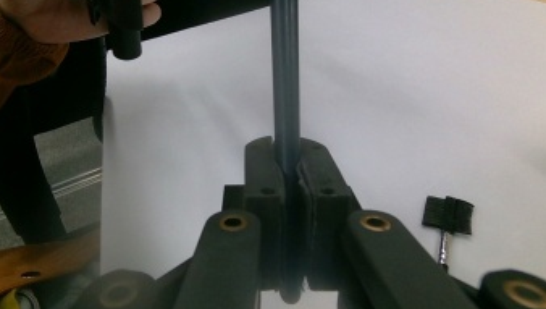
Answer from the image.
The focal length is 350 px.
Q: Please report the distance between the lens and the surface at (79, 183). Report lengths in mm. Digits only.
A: 1277
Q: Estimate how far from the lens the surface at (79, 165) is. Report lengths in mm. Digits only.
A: 1363
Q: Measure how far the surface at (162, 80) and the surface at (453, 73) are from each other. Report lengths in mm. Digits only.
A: 308
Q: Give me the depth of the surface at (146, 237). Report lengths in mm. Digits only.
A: 233
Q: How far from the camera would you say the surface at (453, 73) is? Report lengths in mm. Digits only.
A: 327
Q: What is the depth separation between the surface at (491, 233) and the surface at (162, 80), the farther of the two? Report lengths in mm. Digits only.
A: 207
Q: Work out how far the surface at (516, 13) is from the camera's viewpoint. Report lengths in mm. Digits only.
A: 398
